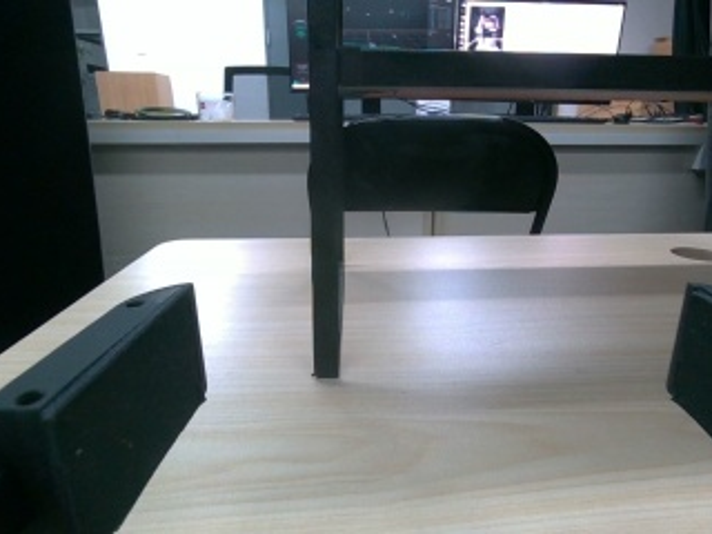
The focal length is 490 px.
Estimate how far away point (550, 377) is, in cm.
28.8
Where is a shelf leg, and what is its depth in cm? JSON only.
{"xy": [325, 223], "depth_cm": 25.6}
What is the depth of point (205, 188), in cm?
145.4
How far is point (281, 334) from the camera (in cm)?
33.9
